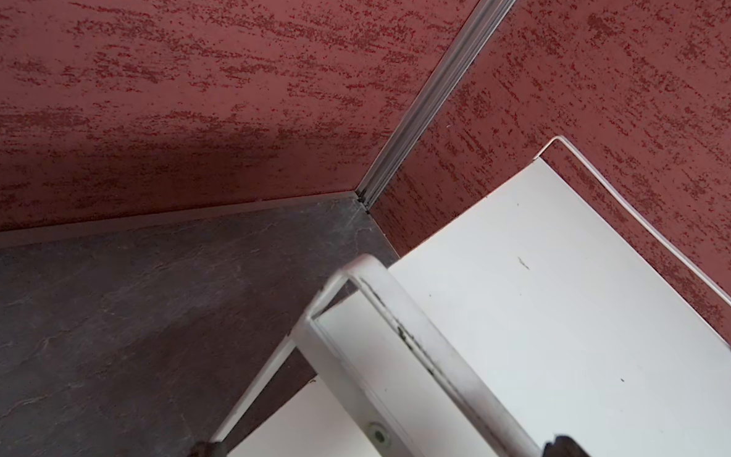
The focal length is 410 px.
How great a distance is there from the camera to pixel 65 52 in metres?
0.36

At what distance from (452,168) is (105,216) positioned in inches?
20.43

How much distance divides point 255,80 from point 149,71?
0.12 m

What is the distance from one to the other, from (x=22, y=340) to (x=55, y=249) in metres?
0.10

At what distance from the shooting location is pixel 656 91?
50.8 cm

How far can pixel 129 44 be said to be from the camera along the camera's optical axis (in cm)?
38.4

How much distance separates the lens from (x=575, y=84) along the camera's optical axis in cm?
57.1

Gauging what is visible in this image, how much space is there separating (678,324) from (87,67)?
0.51 metres

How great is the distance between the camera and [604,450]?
15.3 cm

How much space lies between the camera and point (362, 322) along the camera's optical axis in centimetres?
13.1

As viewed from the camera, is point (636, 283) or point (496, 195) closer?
point (496, 195)

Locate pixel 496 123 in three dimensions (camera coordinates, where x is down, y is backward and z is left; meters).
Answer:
(-0.159, -0.659, -0.211)

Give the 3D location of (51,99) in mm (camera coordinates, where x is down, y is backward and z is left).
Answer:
(-108, -383, 279)

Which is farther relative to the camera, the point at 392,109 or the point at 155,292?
the point at 392,109

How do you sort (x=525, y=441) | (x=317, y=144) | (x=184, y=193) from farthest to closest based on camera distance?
(x=317, y=144) → (x=184, y=193) → (x=525, y=441)

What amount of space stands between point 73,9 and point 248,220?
0.32 meters

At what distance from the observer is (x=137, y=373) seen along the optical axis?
417mm

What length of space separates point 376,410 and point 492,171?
0.61 meters

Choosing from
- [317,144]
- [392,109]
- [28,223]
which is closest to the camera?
[28,223]

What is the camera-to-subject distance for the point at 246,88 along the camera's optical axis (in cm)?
49.6

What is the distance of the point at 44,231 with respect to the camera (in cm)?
46.7

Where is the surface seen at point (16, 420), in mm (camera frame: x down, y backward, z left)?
(145, -351, 282)

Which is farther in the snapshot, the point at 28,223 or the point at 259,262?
the point at 259,262
